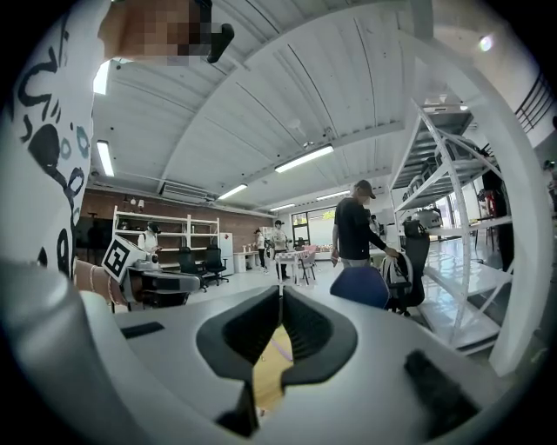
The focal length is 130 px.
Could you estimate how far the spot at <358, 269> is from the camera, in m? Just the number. 0.972
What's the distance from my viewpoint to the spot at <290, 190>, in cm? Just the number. 481.3
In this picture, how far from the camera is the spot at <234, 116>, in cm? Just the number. 163.5
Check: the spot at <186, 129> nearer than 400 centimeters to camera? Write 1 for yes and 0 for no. 1
